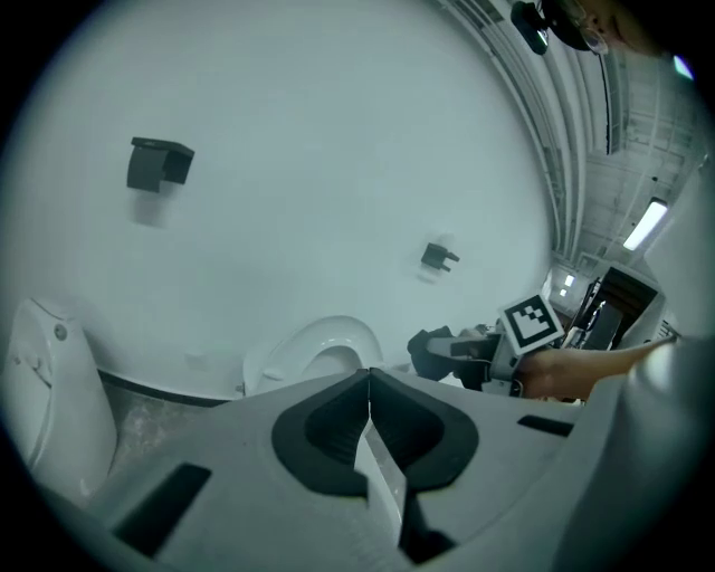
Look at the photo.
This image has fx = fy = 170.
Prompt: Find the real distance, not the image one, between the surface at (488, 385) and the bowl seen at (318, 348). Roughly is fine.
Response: 30cm

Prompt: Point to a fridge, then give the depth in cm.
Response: I can't spot any fridge.

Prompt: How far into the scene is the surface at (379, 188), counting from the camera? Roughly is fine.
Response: 57cm

